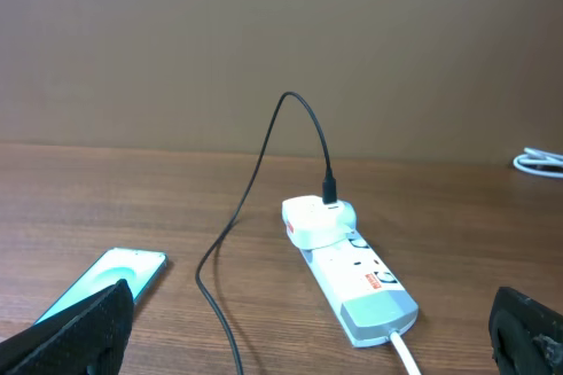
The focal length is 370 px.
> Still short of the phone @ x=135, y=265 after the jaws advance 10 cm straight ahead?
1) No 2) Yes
2) Yes
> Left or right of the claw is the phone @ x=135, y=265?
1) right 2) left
2) left
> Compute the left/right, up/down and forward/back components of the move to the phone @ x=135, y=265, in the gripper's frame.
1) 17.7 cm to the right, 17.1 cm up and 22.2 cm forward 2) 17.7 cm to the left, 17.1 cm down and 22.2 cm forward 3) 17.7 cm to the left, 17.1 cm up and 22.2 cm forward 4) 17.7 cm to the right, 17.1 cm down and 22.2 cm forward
2) 17.7 cm to the left, 17.1 cm down and 22.2 cm forward
